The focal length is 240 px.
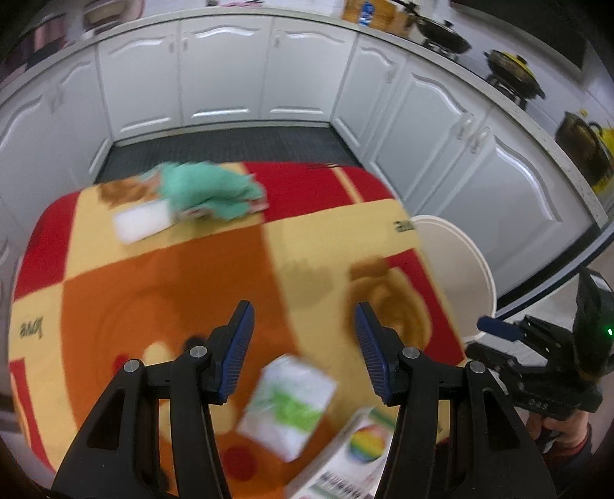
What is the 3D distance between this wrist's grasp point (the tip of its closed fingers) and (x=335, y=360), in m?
0.093

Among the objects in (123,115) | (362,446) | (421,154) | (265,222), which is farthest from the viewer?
(123,115)

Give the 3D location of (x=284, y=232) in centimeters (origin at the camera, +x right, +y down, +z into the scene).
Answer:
(-2.1, -2.1, 25.6)

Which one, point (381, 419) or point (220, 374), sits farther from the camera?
point (381, 419)

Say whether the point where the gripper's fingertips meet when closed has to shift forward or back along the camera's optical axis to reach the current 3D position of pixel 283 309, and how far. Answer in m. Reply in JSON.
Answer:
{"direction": "forward", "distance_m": 0.079}

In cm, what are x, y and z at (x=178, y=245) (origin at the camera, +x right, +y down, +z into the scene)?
(-13.0, -0.6, 22.1)

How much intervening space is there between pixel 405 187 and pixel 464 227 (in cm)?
32.9

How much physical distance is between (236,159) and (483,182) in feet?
3.480

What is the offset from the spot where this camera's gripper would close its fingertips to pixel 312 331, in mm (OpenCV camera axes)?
(7, 37, 74)

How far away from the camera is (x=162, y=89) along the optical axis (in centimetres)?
84.4

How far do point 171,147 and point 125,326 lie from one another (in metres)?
1.227

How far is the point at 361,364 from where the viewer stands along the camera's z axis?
194 mm

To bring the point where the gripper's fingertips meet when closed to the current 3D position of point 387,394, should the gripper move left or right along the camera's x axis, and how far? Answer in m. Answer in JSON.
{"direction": "right", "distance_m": 0.027}

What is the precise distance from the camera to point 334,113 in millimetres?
1312

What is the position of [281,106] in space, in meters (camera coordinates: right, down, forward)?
(-0.135, -0.847, 1.197)

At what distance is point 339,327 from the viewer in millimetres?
210

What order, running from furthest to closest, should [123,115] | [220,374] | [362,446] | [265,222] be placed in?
[123,115] > [265,222] > [362,446] > [220,374]

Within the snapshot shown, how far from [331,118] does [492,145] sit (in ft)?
3.580

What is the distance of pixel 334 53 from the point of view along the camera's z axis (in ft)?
3.118

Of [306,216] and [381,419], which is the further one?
[306,216]

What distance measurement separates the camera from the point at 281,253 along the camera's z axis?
0.790 feet

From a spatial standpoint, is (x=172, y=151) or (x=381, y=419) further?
(x=172, y=151)

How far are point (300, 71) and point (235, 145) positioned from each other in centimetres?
55.6

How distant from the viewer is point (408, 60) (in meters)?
0.655

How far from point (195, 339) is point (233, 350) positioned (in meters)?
0.121

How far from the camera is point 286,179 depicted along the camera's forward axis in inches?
11.94

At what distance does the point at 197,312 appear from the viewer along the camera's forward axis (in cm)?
19.1
